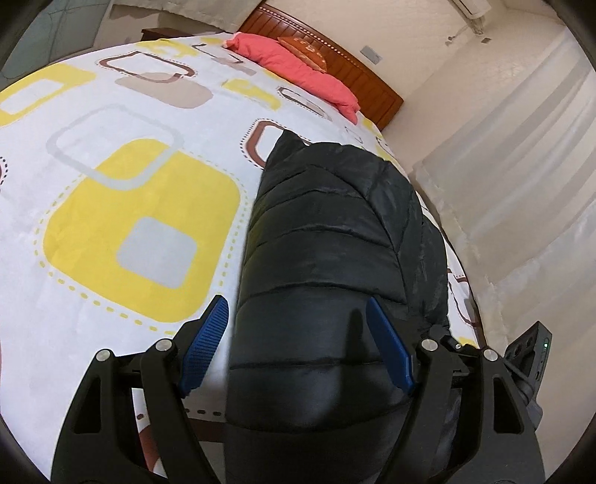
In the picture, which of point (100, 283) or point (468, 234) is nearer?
point (100, 283)

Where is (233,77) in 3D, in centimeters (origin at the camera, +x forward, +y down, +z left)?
(56.3, -50.7, 19.7)

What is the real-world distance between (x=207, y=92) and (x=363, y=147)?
68.6 centimetres

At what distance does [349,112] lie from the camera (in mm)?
1110

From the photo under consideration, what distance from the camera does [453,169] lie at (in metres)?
0.862

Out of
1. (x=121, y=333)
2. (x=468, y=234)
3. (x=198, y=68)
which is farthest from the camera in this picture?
(x=468, y=234)

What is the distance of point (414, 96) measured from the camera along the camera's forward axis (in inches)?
54.36

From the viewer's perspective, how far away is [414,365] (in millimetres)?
63

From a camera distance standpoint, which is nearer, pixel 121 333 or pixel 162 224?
pixel 121 333

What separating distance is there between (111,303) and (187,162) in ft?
0.648

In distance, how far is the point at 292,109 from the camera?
65.0 centimetres

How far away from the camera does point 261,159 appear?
0.368 meters

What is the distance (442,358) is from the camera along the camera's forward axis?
0.060m

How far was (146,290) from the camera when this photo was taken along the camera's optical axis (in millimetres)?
157

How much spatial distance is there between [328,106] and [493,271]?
3.510 ft

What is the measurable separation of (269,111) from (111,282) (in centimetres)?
54.2

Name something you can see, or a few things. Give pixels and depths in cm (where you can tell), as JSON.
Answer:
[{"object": "black quilted puffer jacket", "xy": [335, 231]}, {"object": "coral-pink pillow", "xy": [298, 71], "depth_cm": 99.0}, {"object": "wooden headboard", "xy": [335, 63], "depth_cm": 128.1}, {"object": "patterned bedspread", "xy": [112, 186], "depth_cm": 17.3}]

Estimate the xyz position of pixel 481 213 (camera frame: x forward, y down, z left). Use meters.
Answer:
(0.704, -0.115, -0.729)
